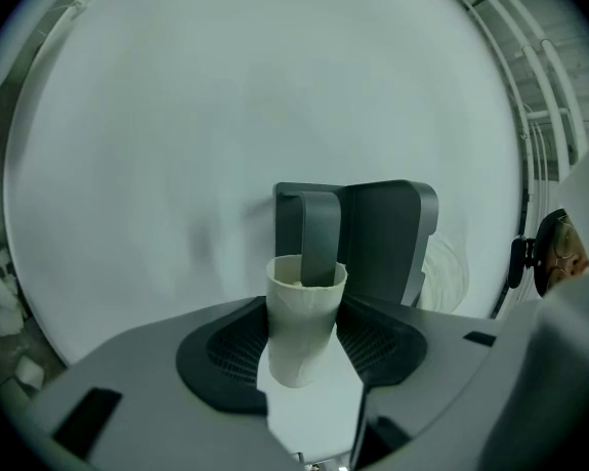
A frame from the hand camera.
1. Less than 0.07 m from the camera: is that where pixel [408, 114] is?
No
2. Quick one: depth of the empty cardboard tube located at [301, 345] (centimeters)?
8.0
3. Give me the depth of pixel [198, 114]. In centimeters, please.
10.8
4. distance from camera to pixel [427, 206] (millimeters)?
70
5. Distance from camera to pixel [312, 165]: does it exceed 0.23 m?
No
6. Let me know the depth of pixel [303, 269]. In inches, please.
3.3
